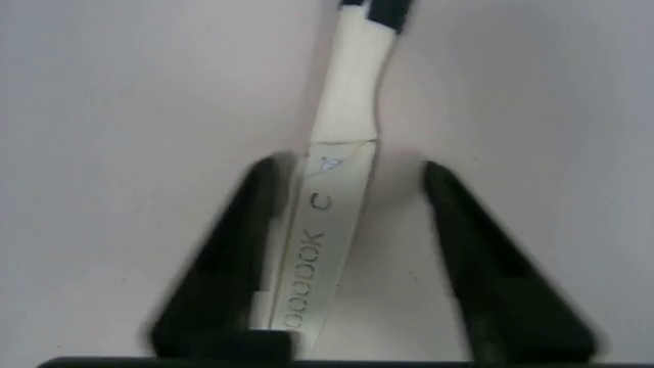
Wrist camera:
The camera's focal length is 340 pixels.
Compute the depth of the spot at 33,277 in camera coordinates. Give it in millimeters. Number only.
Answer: 144
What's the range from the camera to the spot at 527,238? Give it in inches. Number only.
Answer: 5.6
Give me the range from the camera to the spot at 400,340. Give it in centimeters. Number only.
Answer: 14.8
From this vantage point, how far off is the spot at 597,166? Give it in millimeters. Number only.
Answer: 138
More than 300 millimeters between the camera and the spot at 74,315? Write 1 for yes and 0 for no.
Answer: 0
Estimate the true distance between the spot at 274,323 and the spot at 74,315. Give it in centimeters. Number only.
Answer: 9.1
